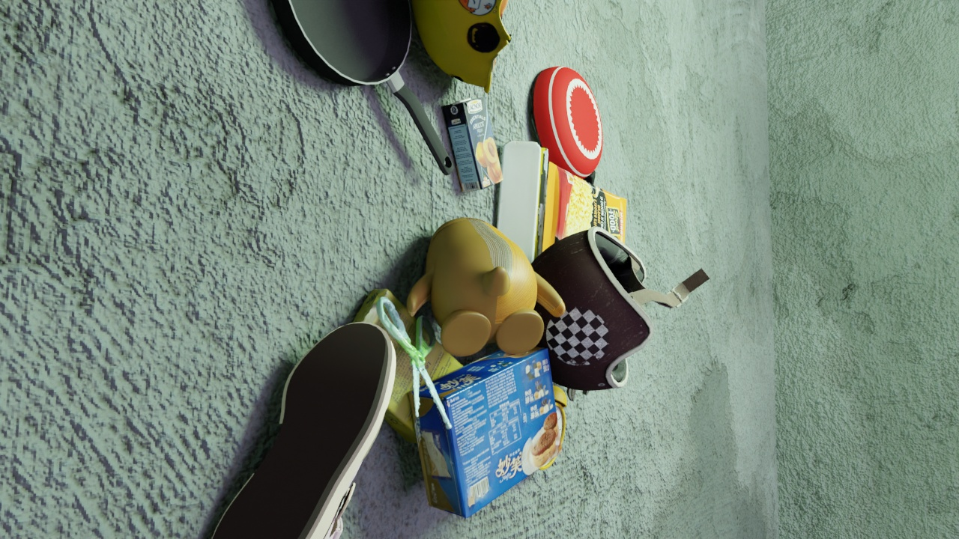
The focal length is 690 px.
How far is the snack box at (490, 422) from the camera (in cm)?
89.4
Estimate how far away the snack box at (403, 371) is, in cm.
85.4
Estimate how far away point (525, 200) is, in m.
1.075
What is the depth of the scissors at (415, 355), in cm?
79.0
